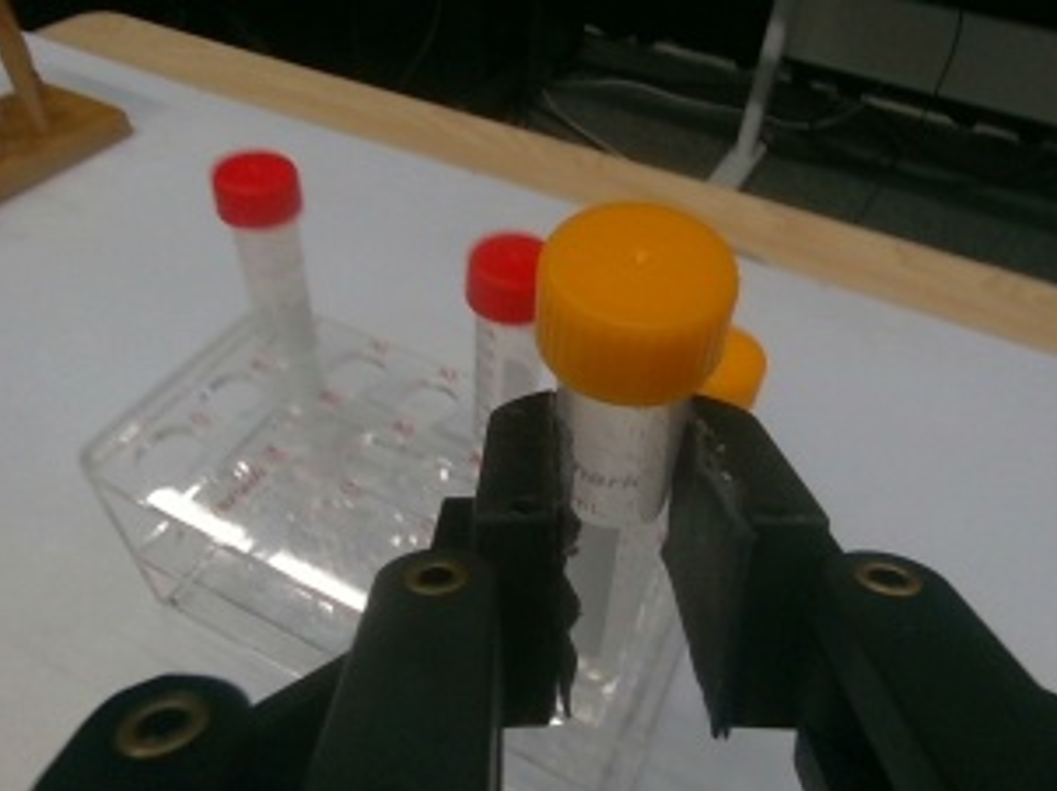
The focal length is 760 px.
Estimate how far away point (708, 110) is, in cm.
191.7
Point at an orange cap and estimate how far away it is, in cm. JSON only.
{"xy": [638, 271], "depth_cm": 6.5}
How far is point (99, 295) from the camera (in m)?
0.341
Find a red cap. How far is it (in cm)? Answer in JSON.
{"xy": [257, 180], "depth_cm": 18.2}
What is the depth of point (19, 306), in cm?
33.3
